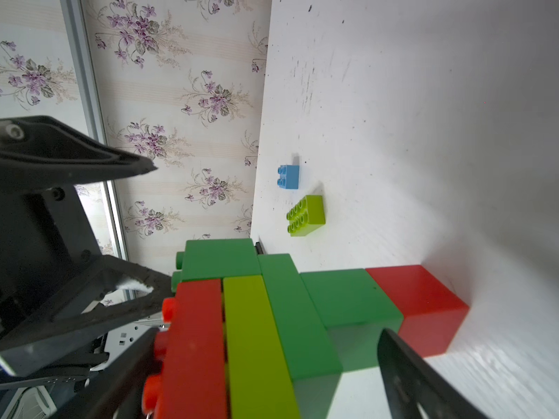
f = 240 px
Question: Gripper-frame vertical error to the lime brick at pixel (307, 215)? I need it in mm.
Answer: 30 mm down

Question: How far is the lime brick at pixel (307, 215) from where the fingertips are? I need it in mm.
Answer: approx 166 mm

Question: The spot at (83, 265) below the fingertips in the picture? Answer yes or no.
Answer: no

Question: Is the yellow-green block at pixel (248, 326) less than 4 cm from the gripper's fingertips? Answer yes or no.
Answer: yes

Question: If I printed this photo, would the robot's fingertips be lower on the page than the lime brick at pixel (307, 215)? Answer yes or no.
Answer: yes

